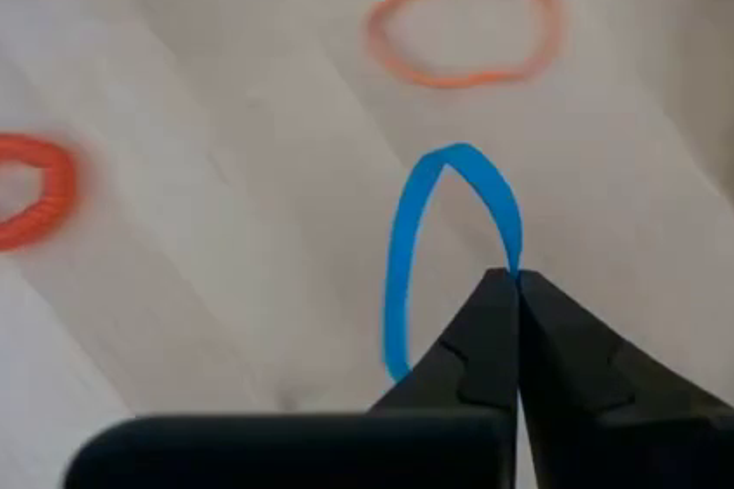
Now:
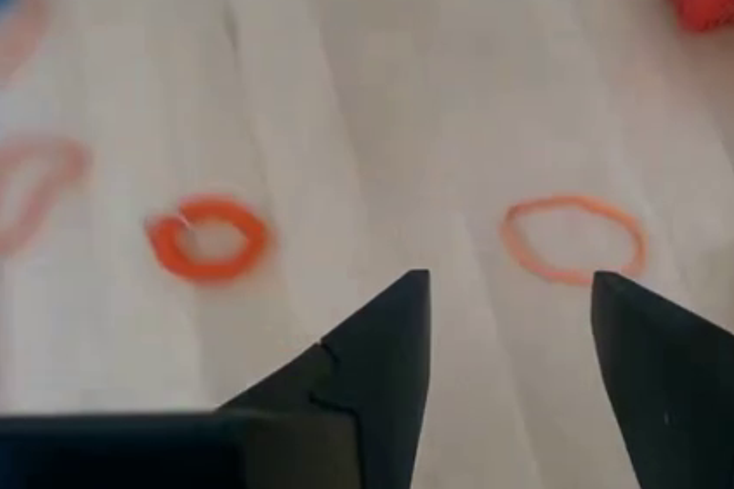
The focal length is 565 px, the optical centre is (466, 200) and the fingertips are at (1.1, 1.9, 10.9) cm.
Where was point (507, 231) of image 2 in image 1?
[375, 44]
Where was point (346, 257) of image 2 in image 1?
[187, 146]
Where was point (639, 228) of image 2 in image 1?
out of view
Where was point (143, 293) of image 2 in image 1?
out of view
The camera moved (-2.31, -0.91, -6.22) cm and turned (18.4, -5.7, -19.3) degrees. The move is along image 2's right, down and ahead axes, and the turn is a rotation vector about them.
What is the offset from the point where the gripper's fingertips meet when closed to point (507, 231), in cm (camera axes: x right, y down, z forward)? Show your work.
Match in image 1: (375, 44)
Lens distortion: small
Without the rotation = (375, 44) rotated by (-18.4, 5.7, 19.3) degrees = (458, 216)
Shift in x = 458 - 507 = -49 px
Pixels from centre = 458 - 466 = -8 px
Depth = (focal length * move right - pixels from centre * move ahead) / shift = (565 * (-2.31) - (-8) * (-6.22)) / (-49) = (-1305.15 - 49.76) / (-49) = -1354.91 / (-49) = 27.7 cm
Right of the camera = (x - centre x) * depth / focal length = (507 - 466) * 27.7 / 565 = 2.0 cm
Down from the camera = (y - centre y) * depth / focal length = (231 - 200) * 27.7 / 565 = 1.5 cm
From the fingertips = (right, down, depth) - fingertips = (2.0, 1.5, 27.7) - (1.1, 1.9, 10.9) = (0.9, -0.4, 16.8) cm
Would the fingertips close on that exact spot? no
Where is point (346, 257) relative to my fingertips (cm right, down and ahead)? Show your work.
Match in image 1: (187, 146)
Lens distortion: small
Without the rotation = (187, 146) rotated by (-18.4, 5.7, 19.3) degrees = (256, 247)
Shift in x = 256 - 346 = -90 px
Pixels from centre = 256 - 466 = -210 px
Depth = (focal length * move right - pixels from centre * move ahead) / shift = (565 * (-2.31) - (-210) * (-6.22)) / (-90) = (-1305.15 - 1306.2) / (-90) = -2611.35 / (-90) = 29.0 cm
Right of the camera = (x - centre x) * depth / focal length = (346 - 466) * 29.0 / 565 = -6.2 cm
Down from the camera = (y - centre y) * depth / focal length = (257 - 200) * 29.0 / 565 = 2.9 cm
From the fingertips = (right, down, depth) - fingertips = (-6.2, 2.9, 29.0) - (1.1, 1.9, 10.9) = (-7.3, 1.0, 18.1) cm
Would the fingertips close on that exact spot? no
